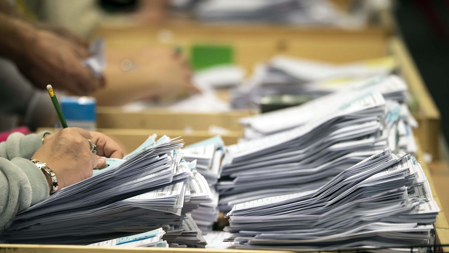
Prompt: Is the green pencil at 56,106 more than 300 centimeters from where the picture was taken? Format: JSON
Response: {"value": false}

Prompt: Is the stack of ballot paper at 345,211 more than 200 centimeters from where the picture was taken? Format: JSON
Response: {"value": false}

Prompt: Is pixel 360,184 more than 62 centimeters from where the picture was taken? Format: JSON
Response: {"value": true}

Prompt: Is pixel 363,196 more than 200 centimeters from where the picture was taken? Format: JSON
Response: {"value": false}

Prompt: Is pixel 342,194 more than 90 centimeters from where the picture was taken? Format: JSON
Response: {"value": true}

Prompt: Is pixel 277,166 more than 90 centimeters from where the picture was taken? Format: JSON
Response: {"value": true}

